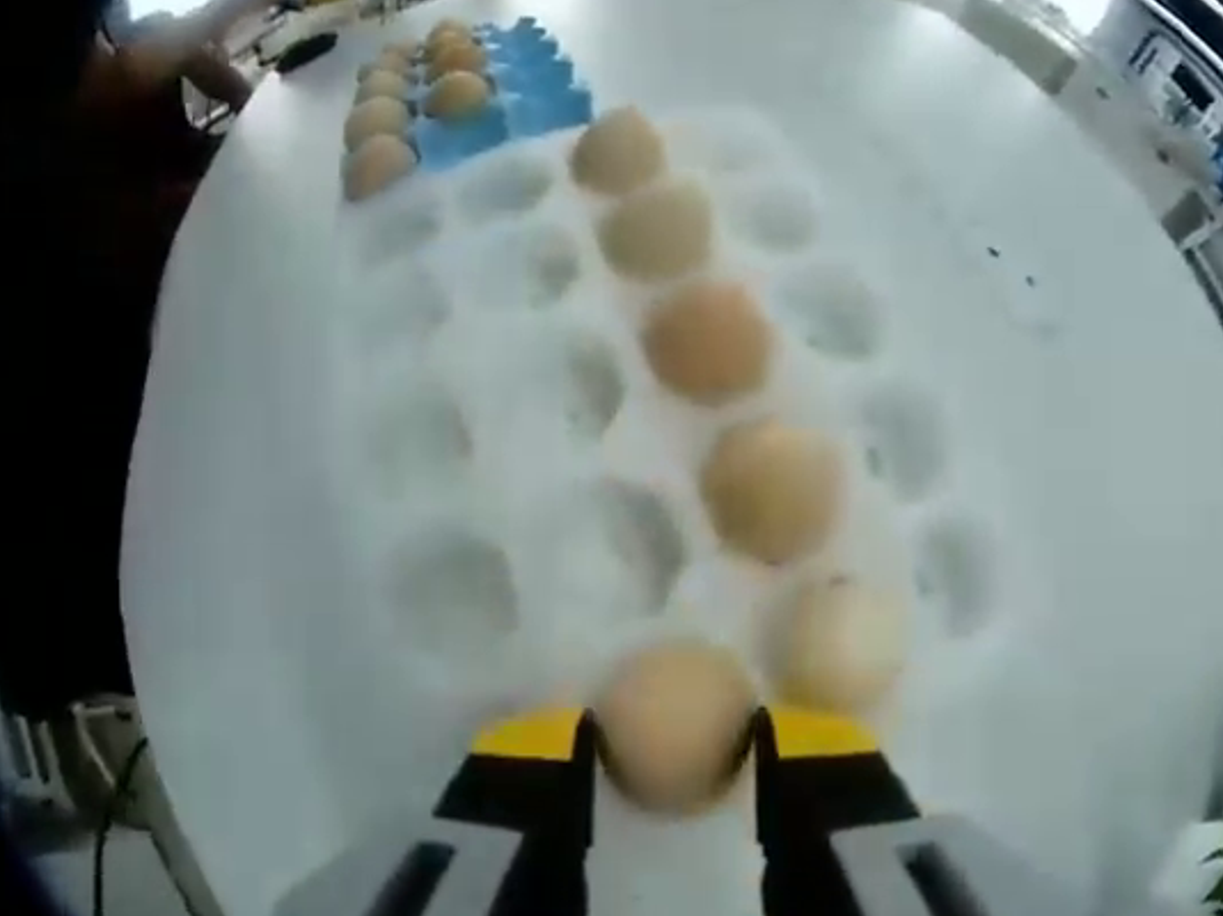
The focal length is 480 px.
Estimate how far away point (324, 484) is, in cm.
15.1
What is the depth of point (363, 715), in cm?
13.2
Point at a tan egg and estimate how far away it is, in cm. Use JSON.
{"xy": [772, 475], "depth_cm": 13.3}
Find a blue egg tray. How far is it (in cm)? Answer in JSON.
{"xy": [539, 97], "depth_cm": 20.5}
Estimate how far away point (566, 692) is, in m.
0.132
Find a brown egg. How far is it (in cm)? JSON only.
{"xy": [676, 708], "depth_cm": 9.9}
